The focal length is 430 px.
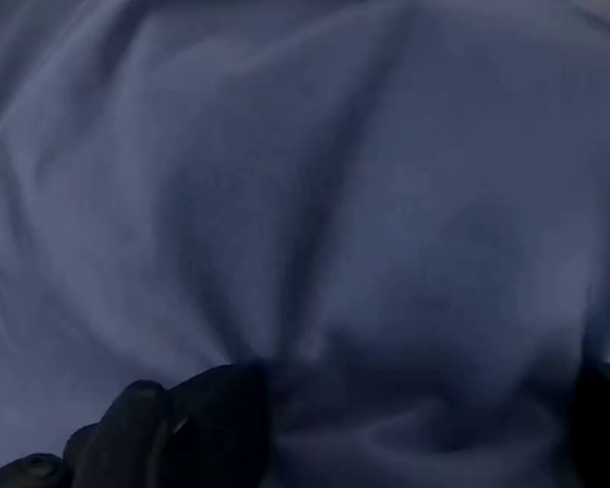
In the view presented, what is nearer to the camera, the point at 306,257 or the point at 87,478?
the point at 87,478

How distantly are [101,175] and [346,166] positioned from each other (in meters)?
0.106

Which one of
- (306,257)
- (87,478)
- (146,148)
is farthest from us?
(146,148)

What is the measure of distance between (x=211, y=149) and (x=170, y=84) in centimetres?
3.9

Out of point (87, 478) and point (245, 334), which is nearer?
point (87, 478)

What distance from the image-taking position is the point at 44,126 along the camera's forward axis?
18.8 cm

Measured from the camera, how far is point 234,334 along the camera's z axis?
14.7 cm

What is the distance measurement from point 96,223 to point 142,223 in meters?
0.026

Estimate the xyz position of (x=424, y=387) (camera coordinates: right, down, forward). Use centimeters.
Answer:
(3.5, 4.6, 12.6)

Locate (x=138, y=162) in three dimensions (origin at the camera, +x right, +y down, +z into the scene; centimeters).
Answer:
(-6.9, -3.1, 16.6)

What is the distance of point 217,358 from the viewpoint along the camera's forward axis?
149 mm

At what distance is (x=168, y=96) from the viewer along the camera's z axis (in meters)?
0.166

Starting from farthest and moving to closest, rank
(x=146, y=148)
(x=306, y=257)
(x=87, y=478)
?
(x=146, y=148)
(x=306, y=257)
(x=87, y=478)

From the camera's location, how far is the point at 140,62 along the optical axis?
177 mm

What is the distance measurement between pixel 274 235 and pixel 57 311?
113mm

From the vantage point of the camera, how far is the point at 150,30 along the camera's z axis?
0.592ft

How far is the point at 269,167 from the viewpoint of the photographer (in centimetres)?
15.0

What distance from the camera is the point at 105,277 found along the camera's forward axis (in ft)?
0.544

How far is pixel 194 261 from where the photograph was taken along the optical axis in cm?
15.4

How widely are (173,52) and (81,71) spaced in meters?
0.053

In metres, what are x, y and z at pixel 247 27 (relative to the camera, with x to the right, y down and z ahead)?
(-0.029, -0.092, 0.172)

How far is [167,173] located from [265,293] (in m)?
0.060
